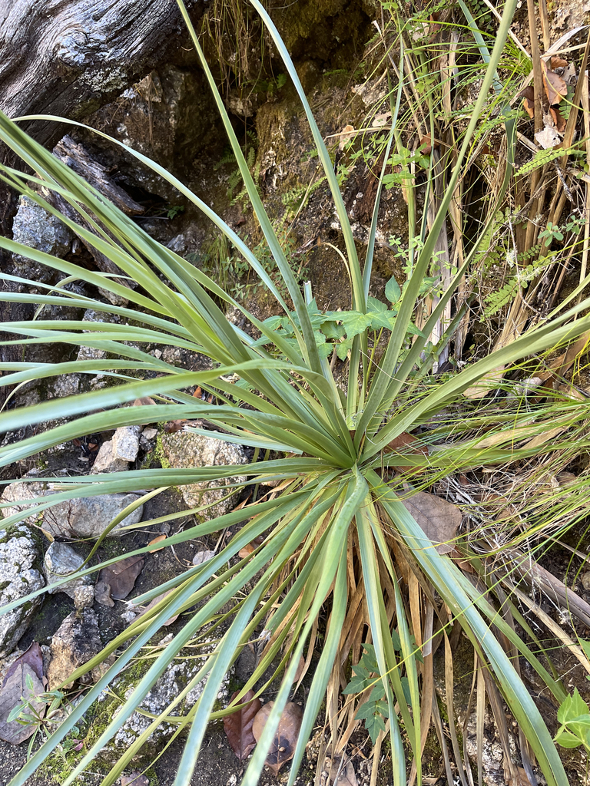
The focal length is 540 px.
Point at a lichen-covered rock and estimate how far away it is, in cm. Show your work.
Location: (150, 706)
Opposite edges: (89, 741), (227, 676)
Size in the image = √((227 − 89)² + (741 − 676)²) = 153 px
Actual size ≈ 17.6 cm
Distance = focal length × actual size / size in the image = 540 × 17.6 / 153 = 62.1 cm
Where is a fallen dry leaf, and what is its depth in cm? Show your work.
Location: (242, 724)
Opposite edges: (239, 759), (249, 690)
Size in the image = √((249 − 239)² + (759 − 690)²) = 70 px
Actual size ≈ 7.7 cm
Distance = focal length × actual size / size in the image = 540 × 7.7 / 70 = 59.4 cm
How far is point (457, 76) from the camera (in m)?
0.607
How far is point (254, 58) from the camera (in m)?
0.891
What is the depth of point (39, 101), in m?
0.750
